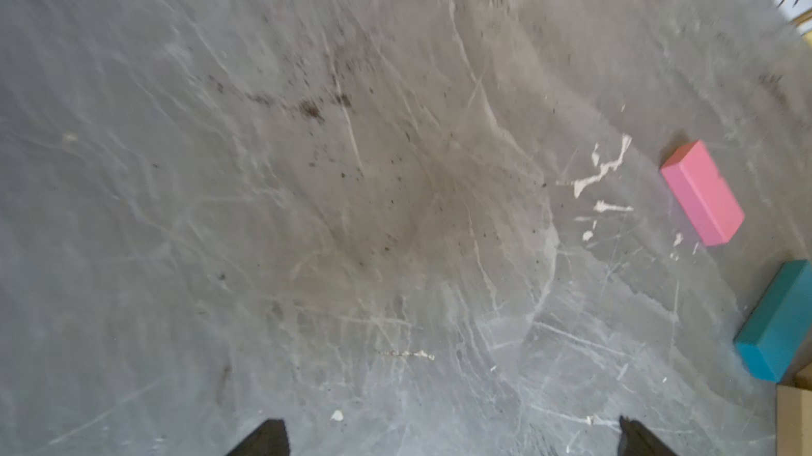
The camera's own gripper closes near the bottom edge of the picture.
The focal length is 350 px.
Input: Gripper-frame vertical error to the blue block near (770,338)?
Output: Down by 6.7 centimeters
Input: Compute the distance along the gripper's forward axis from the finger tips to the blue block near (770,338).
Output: 11.4 centimeters
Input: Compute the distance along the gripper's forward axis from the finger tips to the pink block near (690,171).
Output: 15.3 centimeters
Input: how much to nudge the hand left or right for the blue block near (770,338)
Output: Right by 21.2 centimeters
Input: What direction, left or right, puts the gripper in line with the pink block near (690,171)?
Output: Right
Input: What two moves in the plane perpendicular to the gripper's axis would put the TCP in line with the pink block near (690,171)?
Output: Right by 15.4 centimeters, then up by 2.7 centimeters
